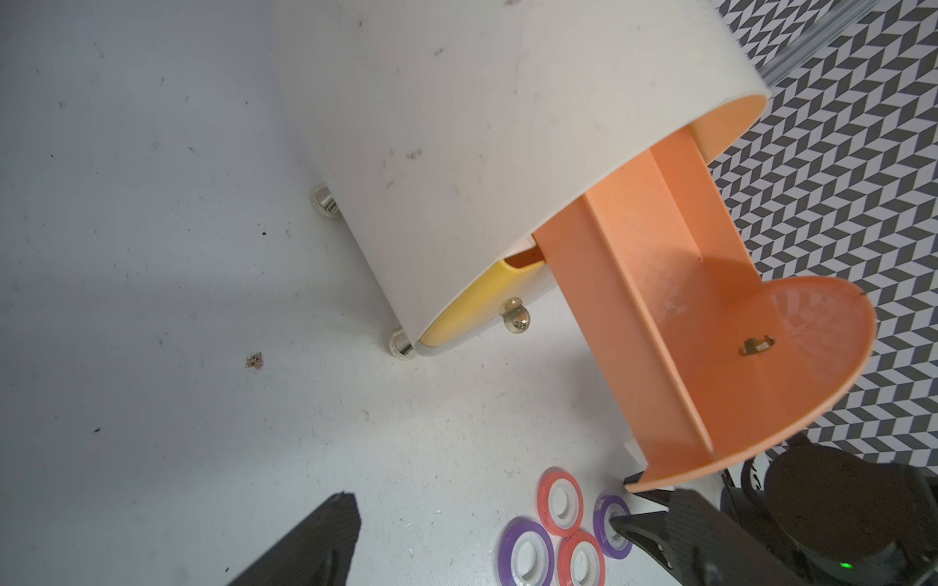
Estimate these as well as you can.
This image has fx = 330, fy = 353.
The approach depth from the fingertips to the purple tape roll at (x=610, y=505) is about 16.4 cm.
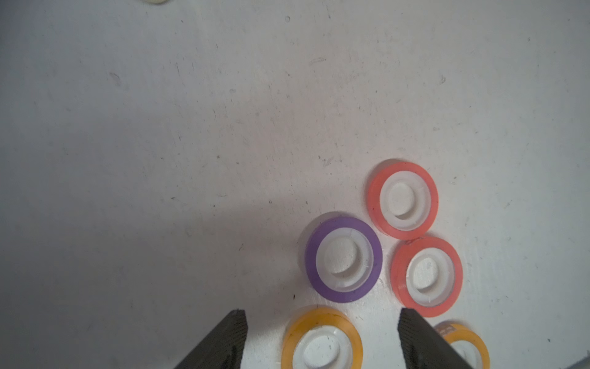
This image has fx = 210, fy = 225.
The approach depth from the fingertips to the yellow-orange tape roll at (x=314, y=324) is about 2.2 cm.
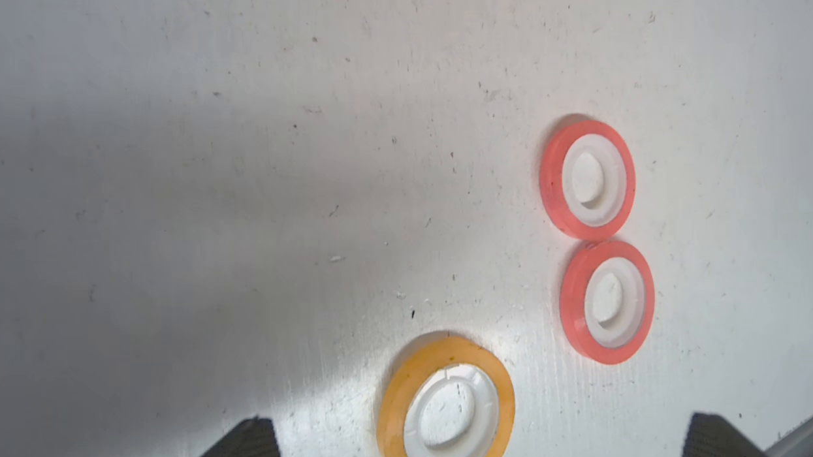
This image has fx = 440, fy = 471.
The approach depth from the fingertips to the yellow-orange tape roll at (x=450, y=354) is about 6.3 cm.
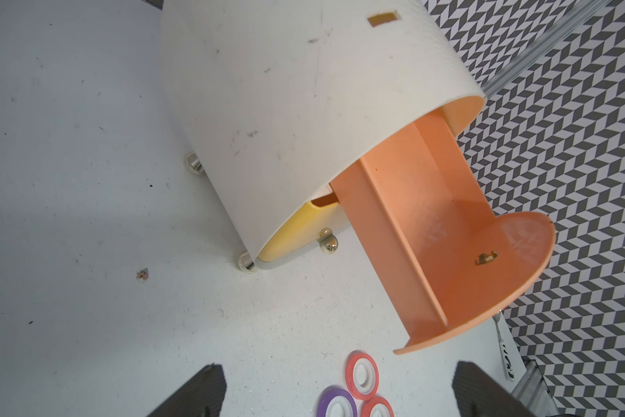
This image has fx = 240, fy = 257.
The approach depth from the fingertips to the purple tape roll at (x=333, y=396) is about 11.2 cm.
